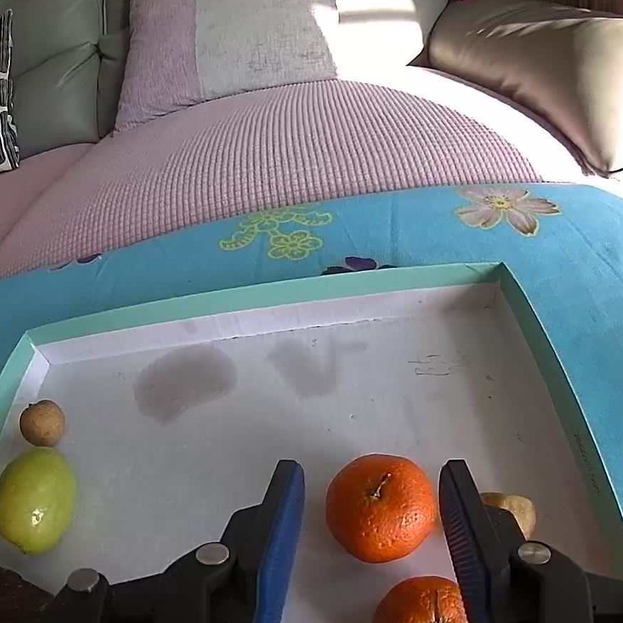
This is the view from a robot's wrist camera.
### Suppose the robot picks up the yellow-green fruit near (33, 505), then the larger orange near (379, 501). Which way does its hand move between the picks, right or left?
Right.

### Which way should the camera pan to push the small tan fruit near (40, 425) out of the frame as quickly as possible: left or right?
Right.

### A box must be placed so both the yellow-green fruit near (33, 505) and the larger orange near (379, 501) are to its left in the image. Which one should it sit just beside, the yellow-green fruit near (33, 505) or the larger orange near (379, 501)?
The larger orange.

